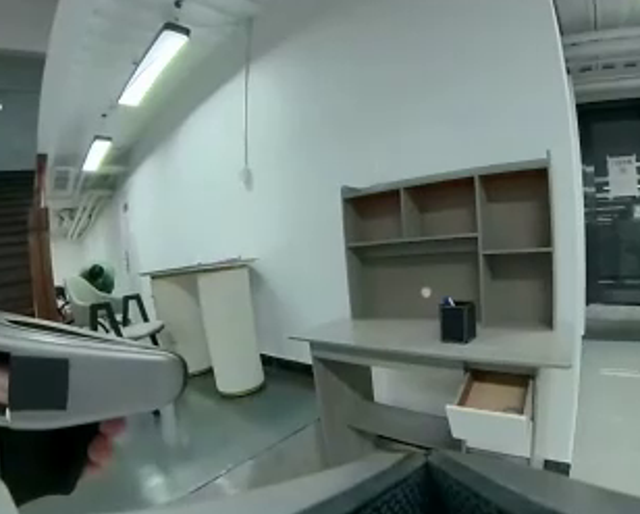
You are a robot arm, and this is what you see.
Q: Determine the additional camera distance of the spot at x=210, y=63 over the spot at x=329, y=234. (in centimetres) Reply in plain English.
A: Roughly 102 cm farther from the camera.
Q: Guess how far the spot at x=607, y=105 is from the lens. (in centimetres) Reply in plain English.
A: Roughly 241 cm.
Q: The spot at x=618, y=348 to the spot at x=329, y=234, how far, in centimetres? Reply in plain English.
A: Roughly 276 cm in a straight line.
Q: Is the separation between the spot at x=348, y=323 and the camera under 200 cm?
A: yes
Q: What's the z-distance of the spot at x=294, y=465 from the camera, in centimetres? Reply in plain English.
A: 123 cm from the camera.
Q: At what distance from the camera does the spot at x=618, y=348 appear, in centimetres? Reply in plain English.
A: Estimated at 191 cm.
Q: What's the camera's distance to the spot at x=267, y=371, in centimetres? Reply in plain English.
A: Maybe 218 cm.
